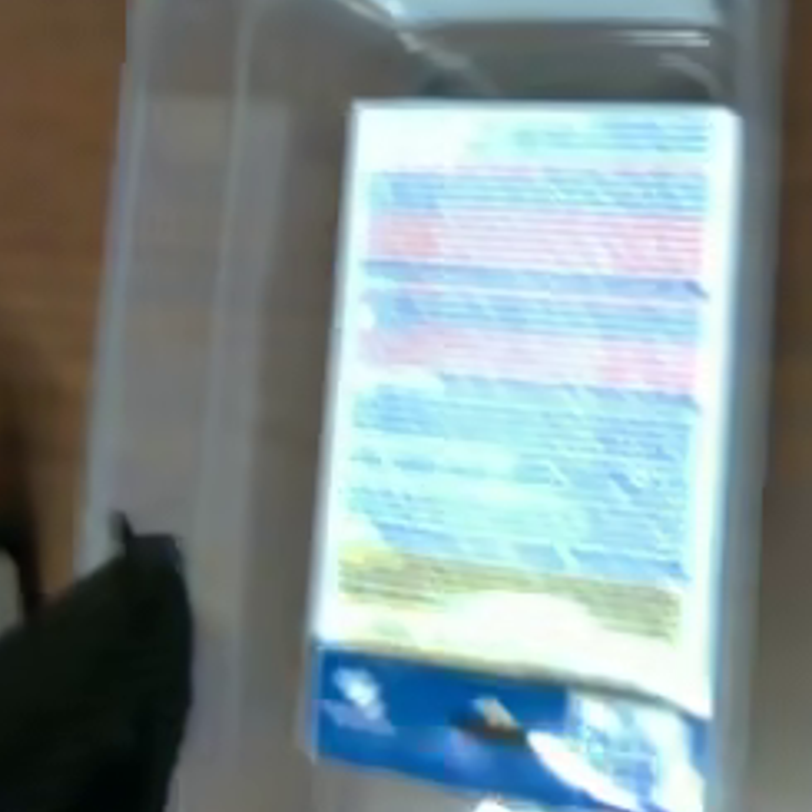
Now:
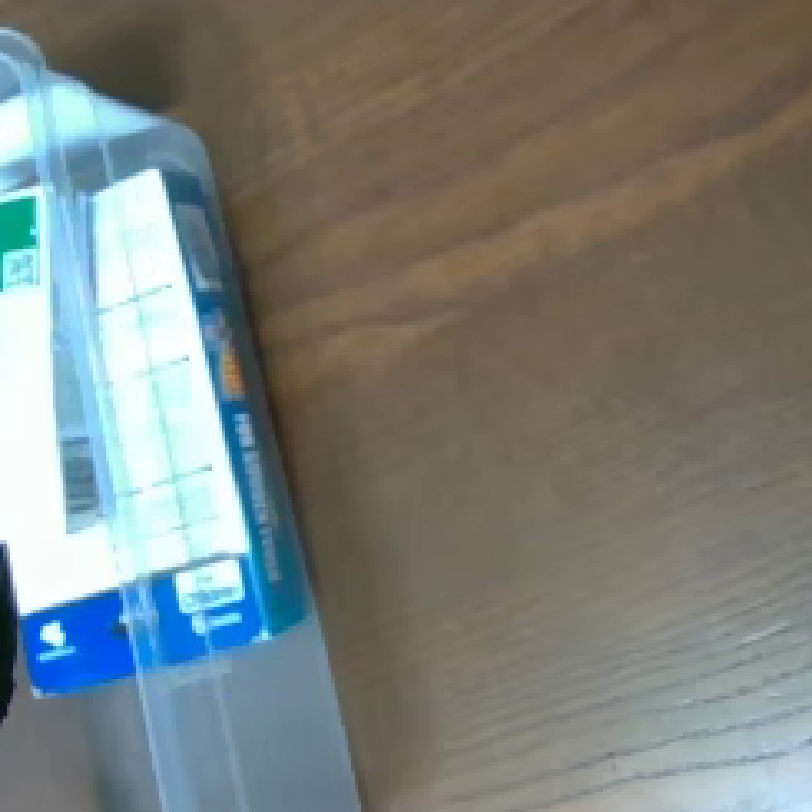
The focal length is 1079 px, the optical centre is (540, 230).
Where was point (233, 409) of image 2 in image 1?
[740, 494]
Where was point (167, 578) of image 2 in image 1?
[574, 694]
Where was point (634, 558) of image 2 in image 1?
out of view
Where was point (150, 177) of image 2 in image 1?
[731, 117]
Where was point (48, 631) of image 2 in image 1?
[358, 682]
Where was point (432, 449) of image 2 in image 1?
out of view
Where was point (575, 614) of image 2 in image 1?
out of view
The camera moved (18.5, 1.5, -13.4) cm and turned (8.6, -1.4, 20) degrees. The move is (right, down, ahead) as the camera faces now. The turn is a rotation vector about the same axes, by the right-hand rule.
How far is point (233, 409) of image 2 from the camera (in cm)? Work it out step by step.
In image 1: (740, 494)
Lens distortion: small
Without the rotation = (740, 494) rotated by (-8.6, 1.4, -20) degrees = (888, 577)
Shift in x = 888 - 233 = 655 px
Pixels from centre = 888 - 540 = 348 px
Depth = (focal length · move right - pixels from centre · move ahead) / shift = (1079 · 18.5 - 348 · (-13.4)) / 655 = (19961.5 - (-4663.2)) / 655 = 24624.7 / 655 = 37.6 cm
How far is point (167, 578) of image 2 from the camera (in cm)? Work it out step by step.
In image 1: (574, 694)
Lens distortion: small
Without the rotation = (574, 694) rotated by (-8.6, 1.4, -20) degrees = (803, 850)
Shift in x = 803 - 167 = 636 px
Pixels from centre = 803 - 540 = 263 px
Depth = (focal length · move right - pixels from centre · move ahead) / shift = (1079 · 18.5 - 263 · (-13.4)) / 636 = (19961.5 - (-3524.2)) / 636 = 23485.7 / 636 = 36.9 cm
